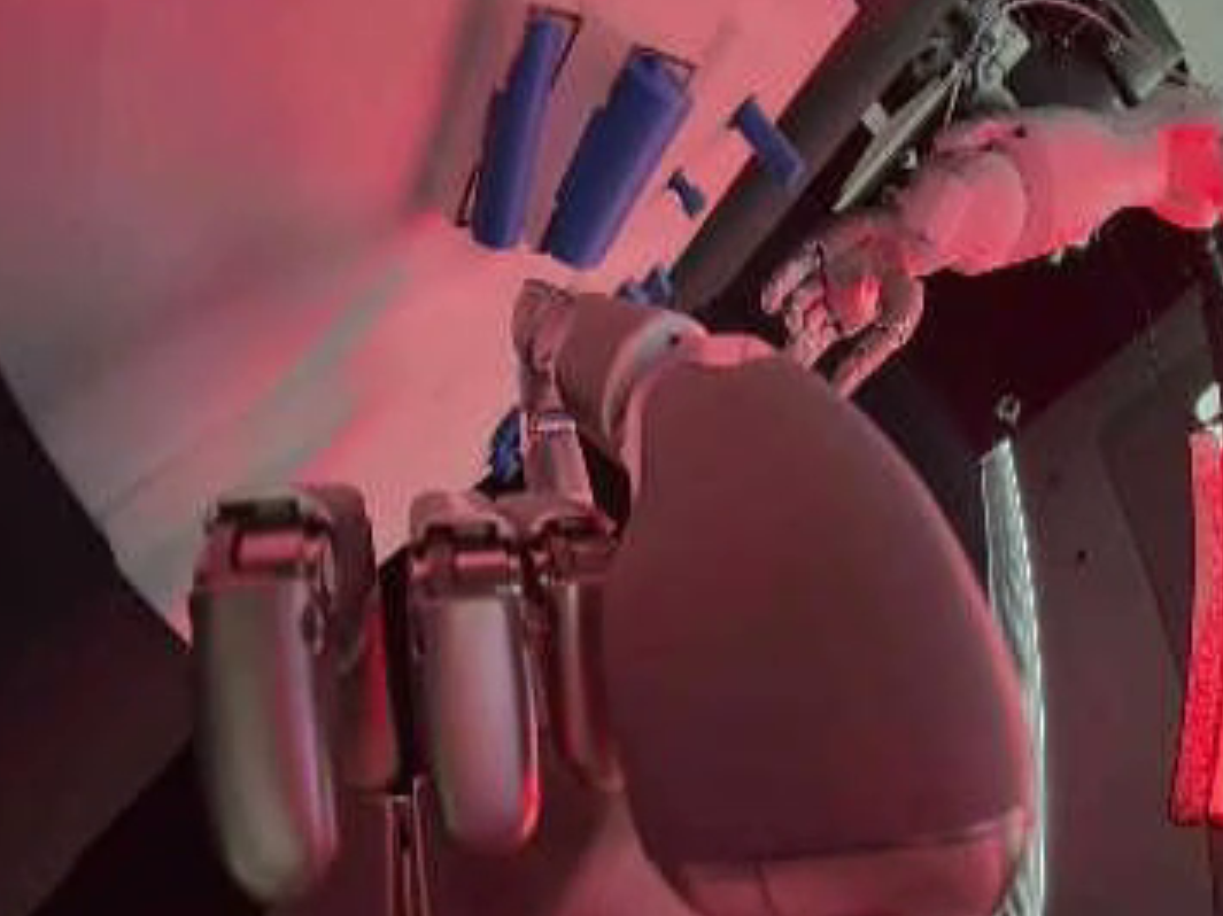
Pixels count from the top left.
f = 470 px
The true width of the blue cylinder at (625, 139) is 23mm.
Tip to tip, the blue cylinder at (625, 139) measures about 61mm.
